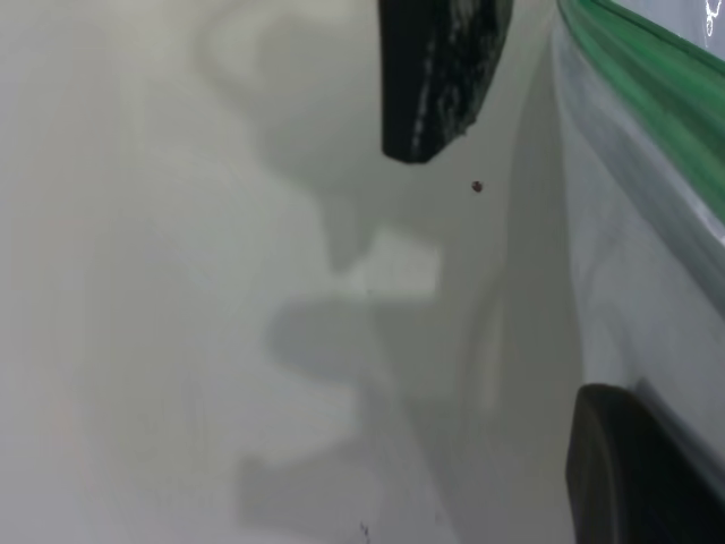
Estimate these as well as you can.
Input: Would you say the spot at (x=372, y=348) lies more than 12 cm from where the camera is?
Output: Yes.
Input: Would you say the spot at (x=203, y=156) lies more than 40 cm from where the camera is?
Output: No.
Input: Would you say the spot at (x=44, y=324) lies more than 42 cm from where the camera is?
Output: No.
